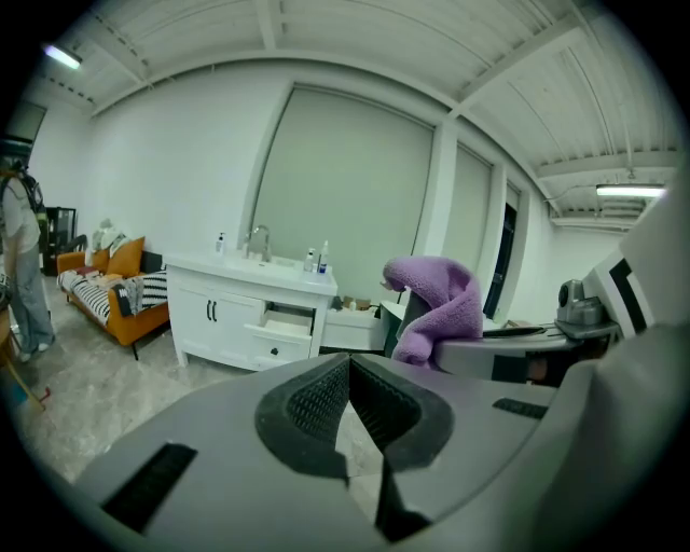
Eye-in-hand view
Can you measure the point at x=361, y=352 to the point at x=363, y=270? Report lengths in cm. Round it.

78

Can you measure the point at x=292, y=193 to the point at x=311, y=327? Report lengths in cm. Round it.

110

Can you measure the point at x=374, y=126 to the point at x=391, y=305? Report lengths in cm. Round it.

167

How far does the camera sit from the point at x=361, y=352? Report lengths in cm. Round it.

145

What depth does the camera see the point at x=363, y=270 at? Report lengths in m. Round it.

1.53

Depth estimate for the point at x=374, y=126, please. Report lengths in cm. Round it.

126

